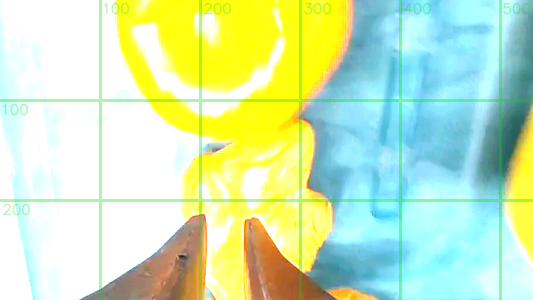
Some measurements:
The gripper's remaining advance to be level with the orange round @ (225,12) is 0.046 m.
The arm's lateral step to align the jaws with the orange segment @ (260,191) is 0.013 m right.
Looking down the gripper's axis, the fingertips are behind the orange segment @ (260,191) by 0.027 m.
